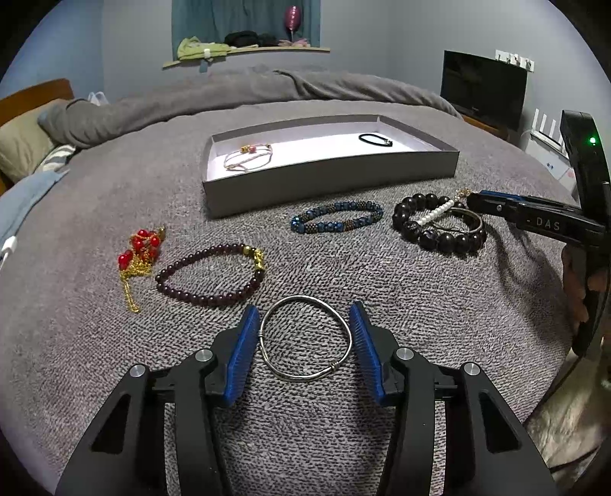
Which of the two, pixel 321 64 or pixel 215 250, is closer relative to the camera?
pixel 215 250

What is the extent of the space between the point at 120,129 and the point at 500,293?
105.9 centimetres

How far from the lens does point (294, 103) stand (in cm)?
64.0

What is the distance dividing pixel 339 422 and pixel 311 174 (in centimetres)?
17.7

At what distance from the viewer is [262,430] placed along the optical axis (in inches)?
3.24

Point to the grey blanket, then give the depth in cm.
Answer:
(439, 305), 12.3 cm

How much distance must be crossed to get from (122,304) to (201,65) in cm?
237.9

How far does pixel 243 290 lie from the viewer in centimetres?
12.8

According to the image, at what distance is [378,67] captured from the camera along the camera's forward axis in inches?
76.22

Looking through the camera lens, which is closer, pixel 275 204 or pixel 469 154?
pixel 275 204

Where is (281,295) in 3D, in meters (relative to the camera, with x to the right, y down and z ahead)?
(-0.013, 0.024, 0.127)

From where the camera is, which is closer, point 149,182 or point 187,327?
point 187,327

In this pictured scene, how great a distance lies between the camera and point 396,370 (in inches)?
2.72

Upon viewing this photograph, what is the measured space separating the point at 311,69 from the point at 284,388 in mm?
1494

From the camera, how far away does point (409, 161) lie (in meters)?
0.213

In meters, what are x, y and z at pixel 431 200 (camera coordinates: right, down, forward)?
(0.116, -0.048, 0.191)

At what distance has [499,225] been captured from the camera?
0.587ft

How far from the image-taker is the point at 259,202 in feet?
0.634

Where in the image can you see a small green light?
(592, 140)
